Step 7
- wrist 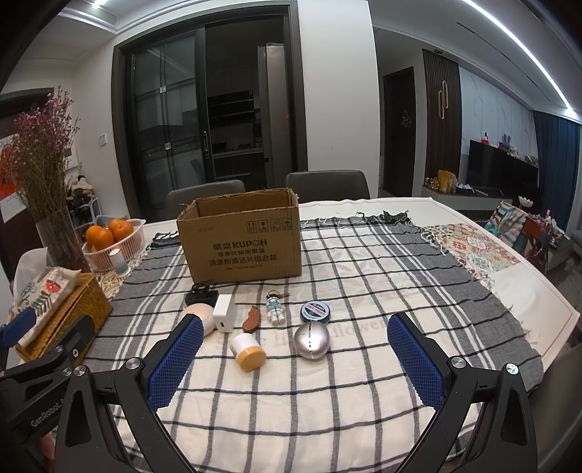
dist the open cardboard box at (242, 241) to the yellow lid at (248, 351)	21 cm.
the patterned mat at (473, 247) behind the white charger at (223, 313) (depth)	20 cm.
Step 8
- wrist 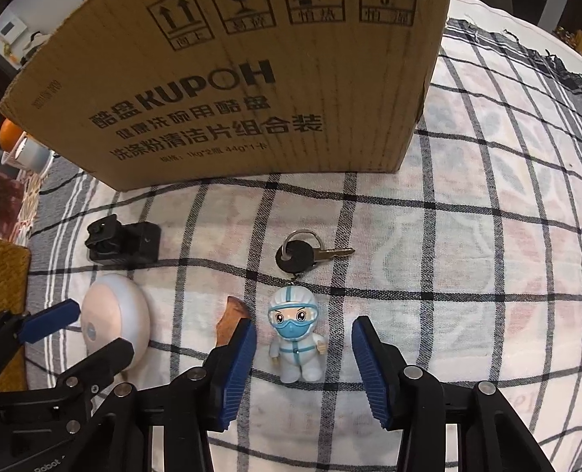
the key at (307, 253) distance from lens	15 cm.
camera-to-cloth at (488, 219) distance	14 cm.
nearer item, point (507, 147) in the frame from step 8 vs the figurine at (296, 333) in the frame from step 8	The figurine at (296, 333) in the frame from step 8.
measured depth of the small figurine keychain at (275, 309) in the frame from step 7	36 cm.
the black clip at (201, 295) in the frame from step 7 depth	39 cm.
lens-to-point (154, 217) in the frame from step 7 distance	176 cm.
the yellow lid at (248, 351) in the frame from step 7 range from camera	27 cm.
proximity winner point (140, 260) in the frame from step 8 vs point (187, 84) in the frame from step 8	Point (187, 84) in the frame from step 8.
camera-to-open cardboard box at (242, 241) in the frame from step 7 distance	41 cm.
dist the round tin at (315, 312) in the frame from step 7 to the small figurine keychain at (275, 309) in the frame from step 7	7 cm.
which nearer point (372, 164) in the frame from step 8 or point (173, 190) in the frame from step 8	Point (372, 164) in the frame from step 8.
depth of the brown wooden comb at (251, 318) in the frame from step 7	36 cm.
